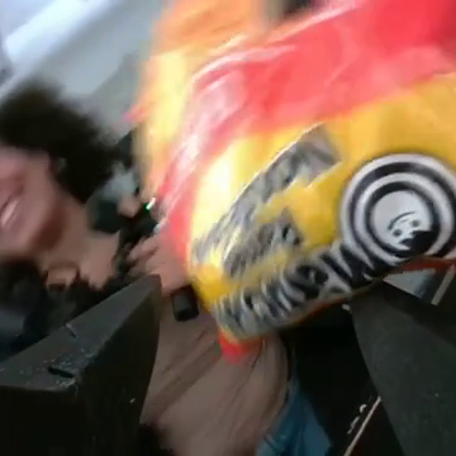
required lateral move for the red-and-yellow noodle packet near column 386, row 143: Right.
